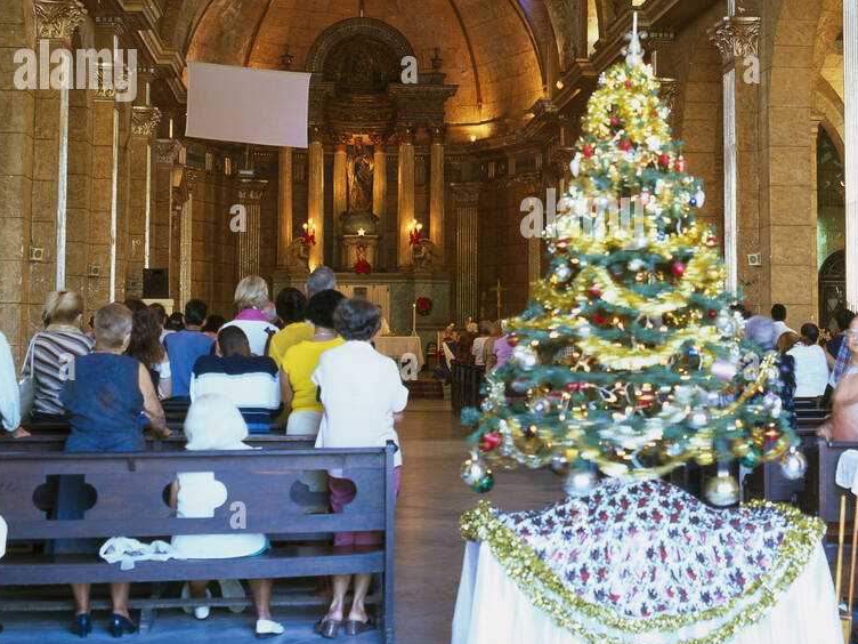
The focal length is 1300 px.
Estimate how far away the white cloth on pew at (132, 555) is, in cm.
618.4
